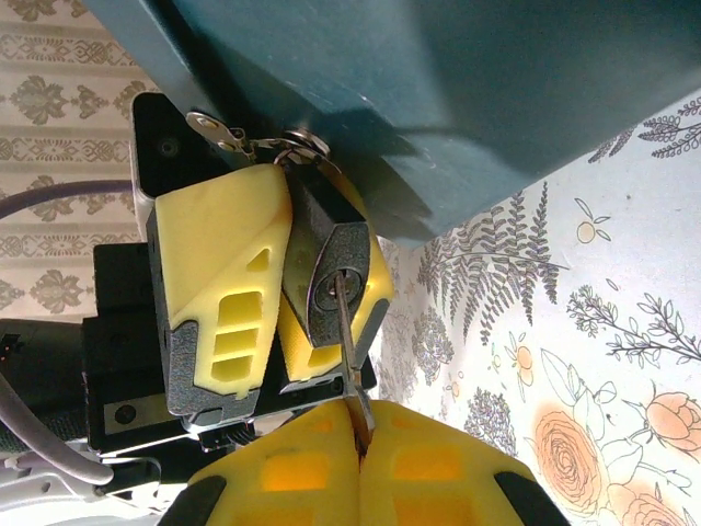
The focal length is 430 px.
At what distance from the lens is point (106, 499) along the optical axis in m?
0.24

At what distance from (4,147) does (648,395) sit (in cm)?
79.7

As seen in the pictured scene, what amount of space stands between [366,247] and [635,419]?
11.3 cm

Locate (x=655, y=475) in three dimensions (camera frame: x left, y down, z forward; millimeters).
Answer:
(-92, 65, 129)

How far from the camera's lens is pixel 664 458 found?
126mm

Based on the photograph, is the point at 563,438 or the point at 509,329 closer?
the point at 563,438

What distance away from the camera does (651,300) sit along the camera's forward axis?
0.13 m

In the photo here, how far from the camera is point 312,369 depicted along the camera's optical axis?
12.4 cm

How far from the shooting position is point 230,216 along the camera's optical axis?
0.303ft

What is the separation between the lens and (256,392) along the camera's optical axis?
123 mm

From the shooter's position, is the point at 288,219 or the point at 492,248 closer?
the point at 288,219

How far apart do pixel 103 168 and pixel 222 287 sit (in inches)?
26.51

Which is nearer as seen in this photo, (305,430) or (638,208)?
(305,430)

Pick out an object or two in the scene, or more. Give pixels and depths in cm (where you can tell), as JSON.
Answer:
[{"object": "tiny dark padlock", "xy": [330, 274], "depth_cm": 8.9}, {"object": "blue starry-night box", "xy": [460, 89]}, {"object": "thin key", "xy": [347, 341]}]

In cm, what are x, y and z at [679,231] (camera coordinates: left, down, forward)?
(-9.2, -0.9, 11.9)

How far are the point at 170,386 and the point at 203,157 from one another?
0.10m

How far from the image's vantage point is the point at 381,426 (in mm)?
79

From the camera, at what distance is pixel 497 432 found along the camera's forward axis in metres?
0.22
